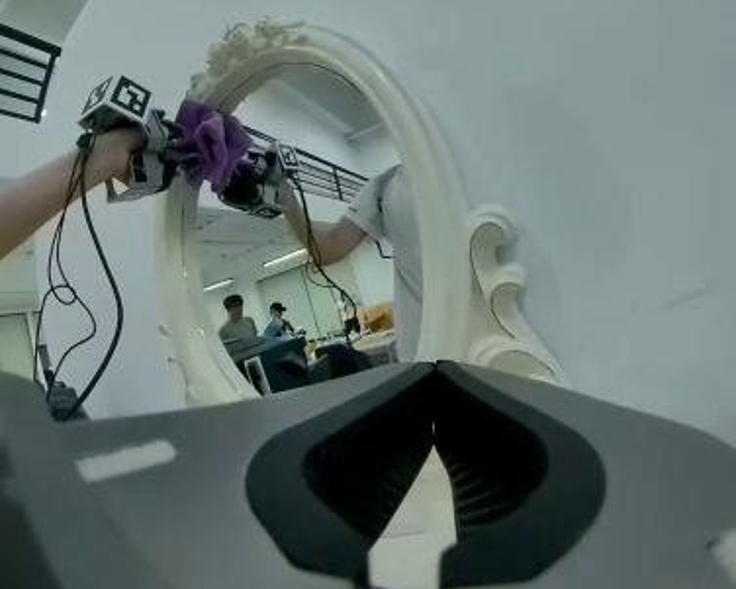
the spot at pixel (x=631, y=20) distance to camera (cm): 15.5
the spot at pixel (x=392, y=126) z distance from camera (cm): 28.8
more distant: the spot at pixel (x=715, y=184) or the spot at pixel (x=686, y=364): spot at pixel (x=686, y=364)
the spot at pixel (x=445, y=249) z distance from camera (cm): 28.5
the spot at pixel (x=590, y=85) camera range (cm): 20.1
